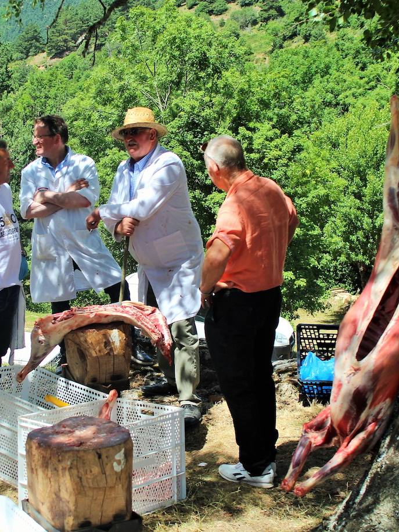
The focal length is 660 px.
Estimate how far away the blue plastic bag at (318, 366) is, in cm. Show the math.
Edge pixels: (299, 366), (334, 366)
Physical span ≈ 27.1 cm
Apparent span = 334 - 299 = 35 px
Depth = focal length × physical span / apparent span = 660 × 27.1 / 35 = 511.0 cm
